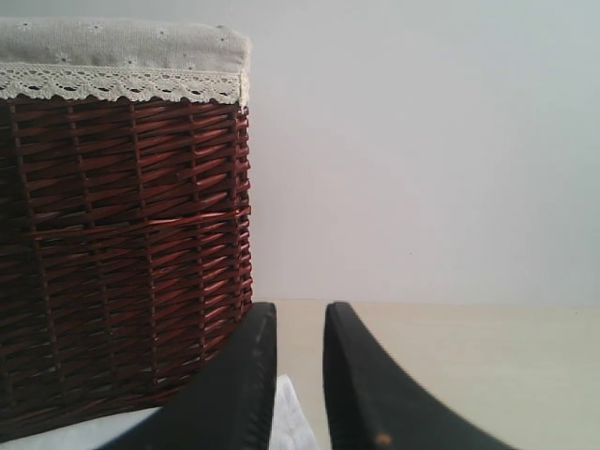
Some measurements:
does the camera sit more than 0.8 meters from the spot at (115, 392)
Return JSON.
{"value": false}
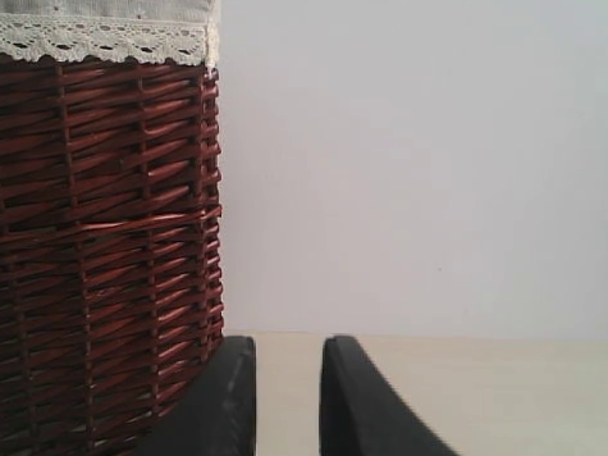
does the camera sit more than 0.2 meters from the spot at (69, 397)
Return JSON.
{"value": true}
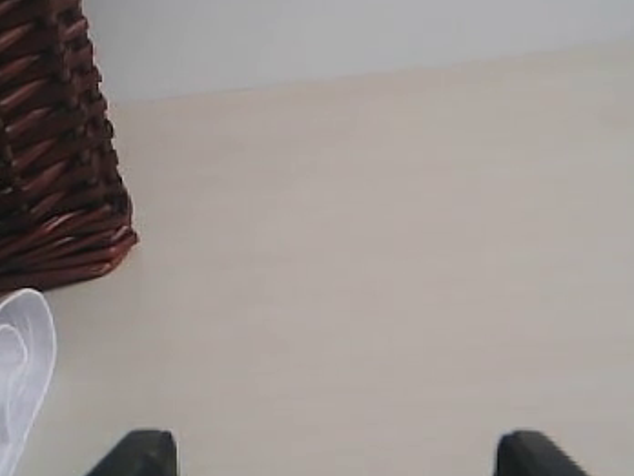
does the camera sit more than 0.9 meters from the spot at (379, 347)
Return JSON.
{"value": false}
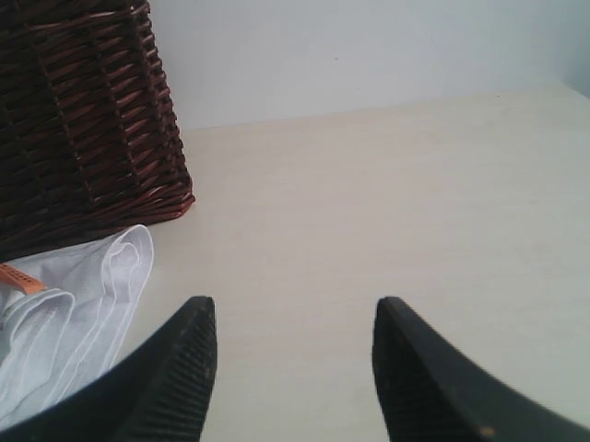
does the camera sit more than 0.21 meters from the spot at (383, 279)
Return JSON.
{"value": true}
